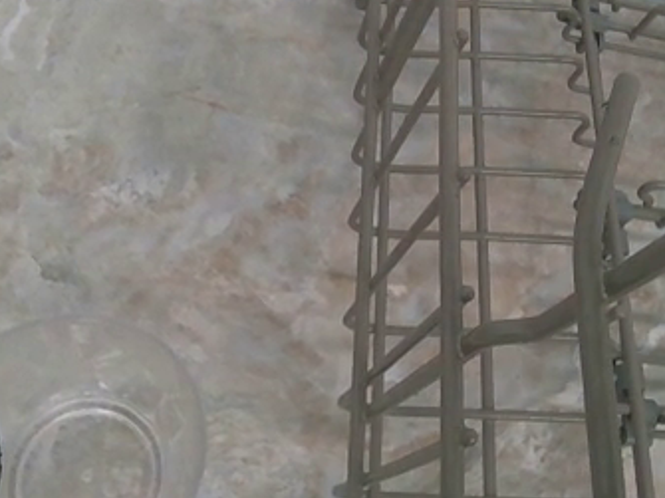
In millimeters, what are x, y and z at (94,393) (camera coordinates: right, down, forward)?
(-88, 53, 299)

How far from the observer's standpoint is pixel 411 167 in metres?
0.36

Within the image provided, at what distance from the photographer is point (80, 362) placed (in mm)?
302

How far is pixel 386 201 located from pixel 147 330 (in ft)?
0.37

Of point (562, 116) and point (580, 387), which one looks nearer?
point (580, 387)

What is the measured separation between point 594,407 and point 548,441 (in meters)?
0.22

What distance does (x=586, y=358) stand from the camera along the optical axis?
4.69 inches

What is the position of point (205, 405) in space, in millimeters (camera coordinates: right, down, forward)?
(-48, 59, 306)

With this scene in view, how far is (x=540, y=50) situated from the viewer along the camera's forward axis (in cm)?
40.2

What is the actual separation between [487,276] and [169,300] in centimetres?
13.8

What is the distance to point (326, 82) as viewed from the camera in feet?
1.22

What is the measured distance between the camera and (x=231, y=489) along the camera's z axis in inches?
11.68

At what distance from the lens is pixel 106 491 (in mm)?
288

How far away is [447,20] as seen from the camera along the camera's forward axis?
191 mm

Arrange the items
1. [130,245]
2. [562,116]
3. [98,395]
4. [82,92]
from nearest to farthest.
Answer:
[98,395]
[130,245]
[82,92]
[562,116]

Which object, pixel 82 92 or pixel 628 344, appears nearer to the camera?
pixel 628 344

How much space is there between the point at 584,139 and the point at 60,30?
0.820 feet

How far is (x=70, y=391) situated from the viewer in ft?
0.98

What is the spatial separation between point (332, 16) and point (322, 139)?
74mm

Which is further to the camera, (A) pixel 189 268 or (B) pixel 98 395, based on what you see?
(A) pixel 189 268

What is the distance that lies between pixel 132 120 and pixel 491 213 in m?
0.17

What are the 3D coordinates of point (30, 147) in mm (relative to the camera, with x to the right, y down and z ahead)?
(-127, -43, 329)

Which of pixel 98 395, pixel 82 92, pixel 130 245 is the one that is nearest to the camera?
pixel 98 395
